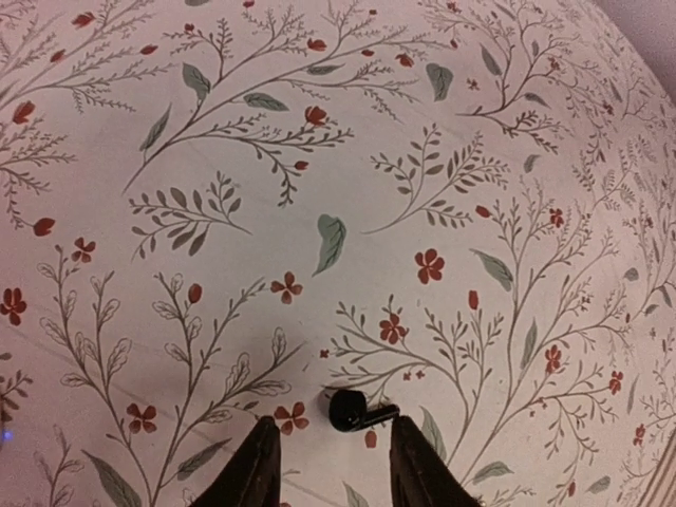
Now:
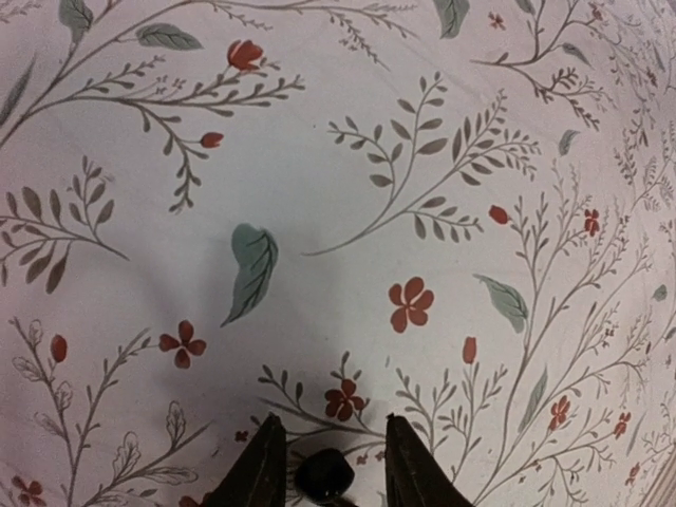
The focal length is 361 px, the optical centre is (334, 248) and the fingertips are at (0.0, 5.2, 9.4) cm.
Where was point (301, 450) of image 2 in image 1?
[365, 366]
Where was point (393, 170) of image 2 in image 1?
[411, 184]
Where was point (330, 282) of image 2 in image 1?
[378, 250]
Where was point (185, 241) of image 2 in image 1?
[288, 223]
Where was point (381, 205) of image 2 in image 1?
[405, 204]
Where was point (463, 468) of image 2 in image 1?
[481, 393]
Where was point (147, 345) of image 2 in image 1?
[262, 288]
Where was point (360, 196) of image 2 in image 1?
[392, 199]
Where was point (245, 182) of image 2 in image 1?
[324, 190]
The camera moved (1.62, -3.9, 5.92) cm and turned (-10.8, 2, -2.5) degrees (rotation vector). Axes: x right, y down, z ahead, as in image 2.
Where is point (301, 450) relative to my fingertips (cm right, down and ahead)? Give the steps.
In image 1: (365, 366)
Lens distortion: too large to triangulate
Depth by eye: about 9.7 cm
Right of the camera: about -1.0 cm
Down from the camera: about 6.1 cm
From the fingertips = (right, down, depth) - fingertips = (-1.0, 6.1, 9.7) - (0.0, 5.2, 9.4) = (-1.0, 0.9, 0.3) cm
Between the fingers? yes
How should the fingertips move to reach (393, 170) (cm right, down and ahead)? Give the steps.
In image 1: (411, 184)
Lens distortion: small
Corrected for the turn = (411, 184) rotated by (10.8, -2, 2.5) degrees = (406, 115)
Shift in y = 115 - 170 = -55 px
Pixels from centre = 115 - 248 = -133 px
Depth = (focal length * move down - pixels from centre * move ahead) / shift = (361 * (-3.9) - (-133) * 5.92) / (-55) = (-1407.9 - (-787.36)) / (-55) = -620.54 / (-55) = 11.3 cm
Right of the camera = (x - centre x) * depth / focal length = (393 - 334) * 11.3 / 361 = 1.8 cm
Down from the camera = (y - centre y) * depth / focal length = (170 - 248) * 11.3 / 361 = -2.4 cm
From the fingertips = (right, down, depth) - fingertips = (1.8, -2.4, 11.3) - (0.0, 5.2, 9.4) = (1.8, -7.6, 1.9) cm
Between the fingers? no
